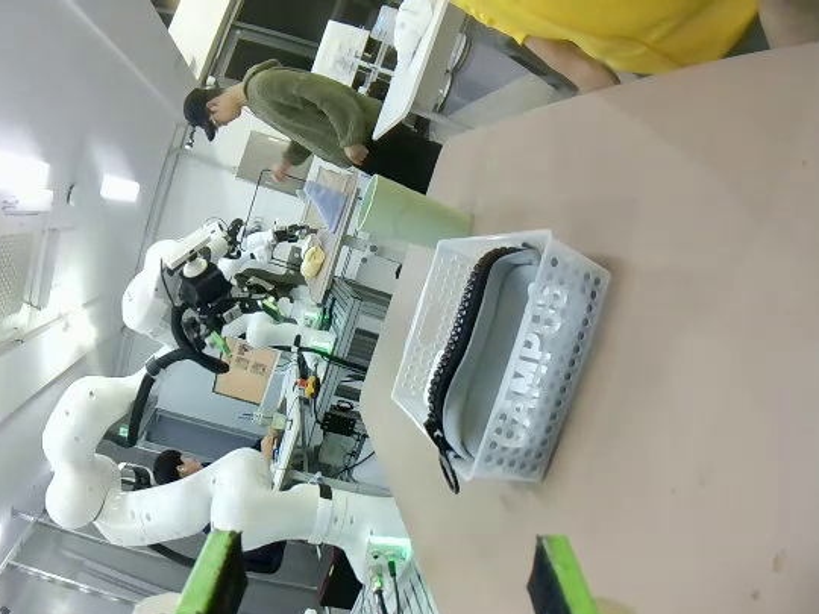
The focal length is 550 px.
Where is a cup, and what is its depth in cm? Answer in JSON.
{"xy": [407, 205], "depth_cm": 73.8}
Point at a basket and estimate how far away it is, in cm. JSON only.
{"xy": [536, 425], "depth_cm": 43.4}
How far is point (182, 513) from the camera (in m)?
0.93
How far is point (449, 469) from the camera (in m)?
0.47
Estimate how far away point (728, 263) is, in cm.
29.3
